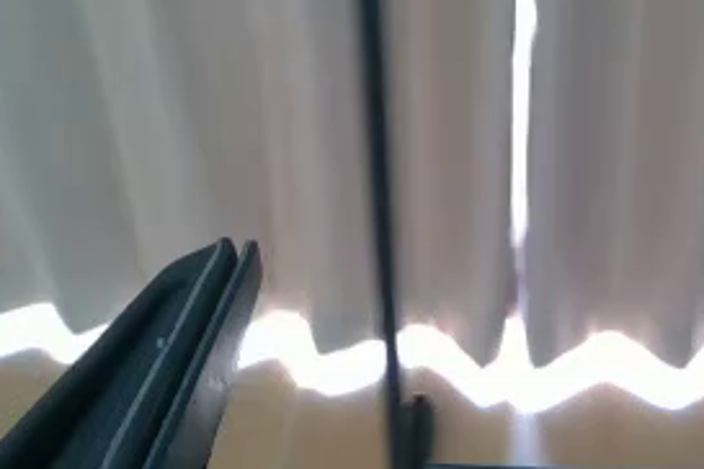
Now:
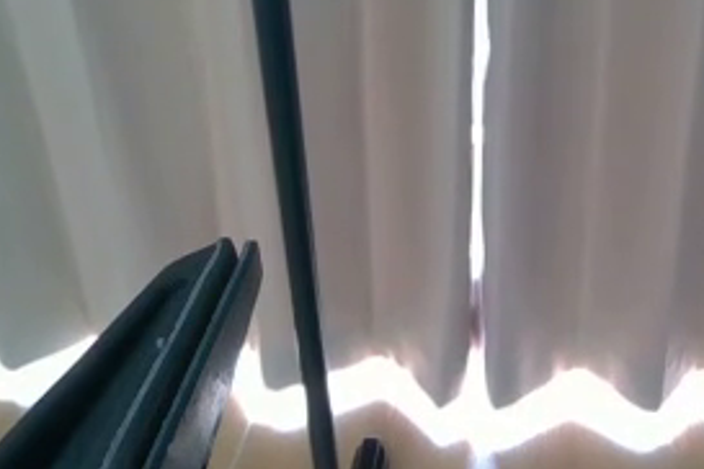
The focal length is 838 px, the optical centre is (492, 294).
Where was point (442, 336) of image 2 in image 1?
[486, 302]
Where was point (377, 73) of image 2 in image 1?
[429, 52]
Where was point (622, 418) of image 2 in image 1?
[654, 377]
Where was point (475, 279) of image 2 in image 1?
[517, 252]
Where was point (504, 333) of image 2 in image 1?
[542, 300]
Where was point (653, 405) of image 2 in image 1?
[683, 363]
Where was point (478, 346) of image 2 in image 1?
[516, 313]
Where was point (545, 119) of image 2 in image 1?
[585, 93]
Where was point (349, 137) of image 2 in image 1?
[401, 113]
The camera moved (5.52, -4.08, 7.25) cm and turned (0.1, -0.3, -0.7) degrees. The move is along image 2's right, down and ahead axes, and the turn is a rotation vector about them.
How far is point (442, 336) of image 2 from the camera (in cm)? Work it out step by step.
Match in image 1: (486, 302)
Lens distortion: small
With the camera's turn undone = (486, 302) rotated by (-0.1, 0.3, 0.7) degrees = (490, 303)
Parallax in x = 490 - 442 = 48 px
Pixels from centre = 490 - 492 = -2 px
Depth = (focal length × move right - pixels from centre × move ahead) / parallax = (838 × 5.52 - (-2) × 7.25) / 48 = (4625.76 - (-14.5)) / 48 = 4640.26 / 48 = 96.7 cm
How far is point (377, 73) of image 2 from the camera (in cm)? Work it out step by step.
Match in image 1: (429, 52)
Lens distortion: small
With the camera's turn undone = (429, 52) rotated by (-0.1, 0.3, 0.7) degrees = (436, 53)
Parallax in x = 436 - 377 = 59 px
Pixels from centre = 436 - 492 = -56 px
Depth = (focal length × move right - pixels from centre × move ahead) / parallax = (838 × 5.52 - (-56) × 7.25) / 59 = (4625.76 - (-406)) / 59 = 5031.76 / 59 = 85.3 cm
